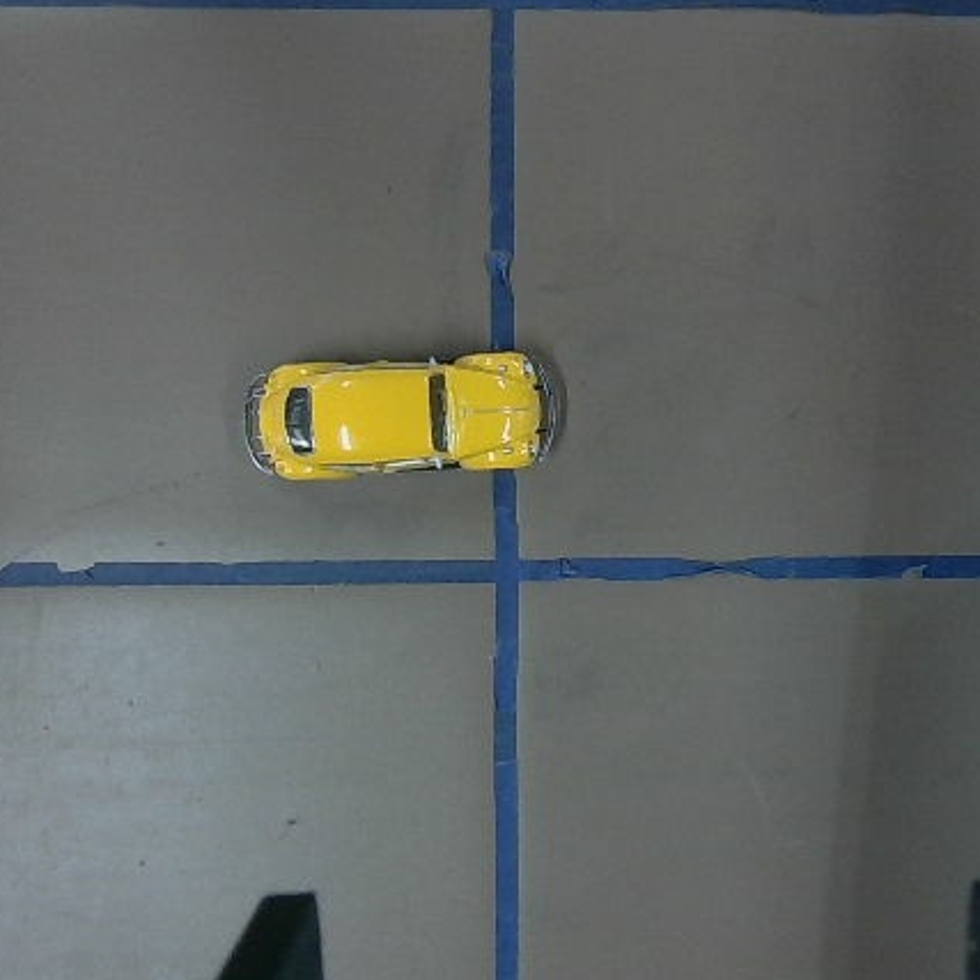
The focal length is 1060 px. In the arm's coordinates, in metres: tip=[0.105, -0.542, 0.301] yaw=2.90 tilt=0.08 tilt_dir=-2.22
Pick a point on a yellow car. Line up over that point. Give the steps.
Yellow car: at (327, 423)
Going straight down, the gripper lands at: (566, 649)
Gap right in the picture ≈ -0.095 m
Gap up in the picture ≈ 0.096 m
Picture right, in the arm's axes = (cos(yaw), sin(yaw)) = (cos(2.90), sin(2.90)) = (-0.971, 0.239)
Picture up, in the arm's axes = (-sin(yaw), cos(yaw)) = (-0.239, -0.971)
Move = gap right × picture right + gap up × picture up = -0.095 × (-0.971, 0.239) + 0.096 × (-0.239, -0.971) = (0.069, -0.116) m
Goal = tip + move = (0.105, -0.542) + (0.069, -0.116) = (0.174, -0.658) m
Length of the move = √(0.069² + (-0.116)²) = 0.135 m
Already lined up (within 0.02 m)? 0.135 ≥ 0.02, so no
